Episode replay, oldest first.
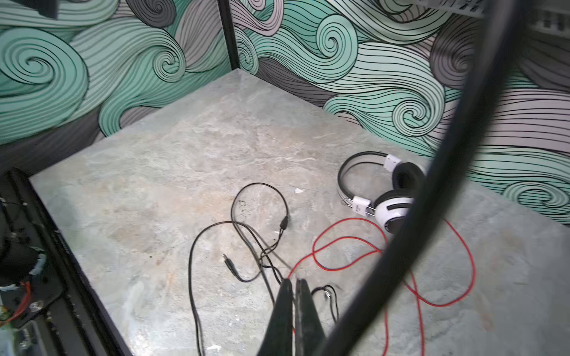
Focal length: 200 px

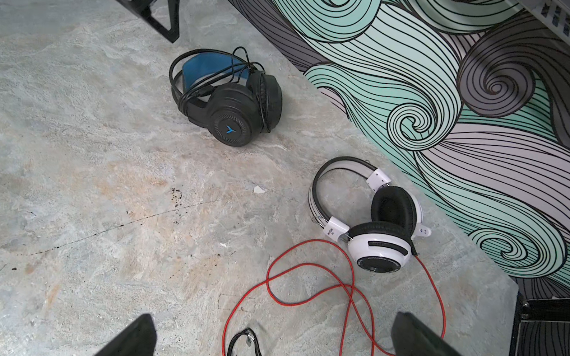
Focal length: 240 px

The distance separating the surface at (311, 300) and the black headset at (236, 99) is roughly 32.6 cm.
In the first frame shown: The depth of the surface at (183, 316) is 34.6 cm.
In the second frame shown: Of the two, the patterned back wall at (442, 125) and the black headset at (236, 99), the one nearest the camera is the black headset.
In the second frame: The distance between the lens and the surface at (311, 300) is 39.0 cm.
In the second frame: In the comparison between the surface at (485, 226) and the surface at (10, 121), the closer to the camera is the surface at (10, 121).
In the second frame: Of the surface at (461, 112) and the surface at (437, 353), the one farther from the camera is the surface at (461, 112).
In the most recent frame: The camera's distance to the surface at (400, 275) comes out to 47.3 cm.
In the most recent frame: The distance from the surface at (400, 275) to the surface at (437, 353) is 45.7 cm.
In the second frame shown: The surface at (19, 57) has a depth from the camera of 39.2 cm.
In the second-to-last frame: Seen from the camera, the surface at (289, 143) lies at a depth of 60.0 cm.
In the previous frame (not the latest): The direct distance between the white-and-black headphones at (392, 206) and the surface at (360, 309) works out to 36.7 cm.
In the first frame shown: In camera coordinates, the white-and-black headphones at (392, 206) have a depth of 38.5 cm.
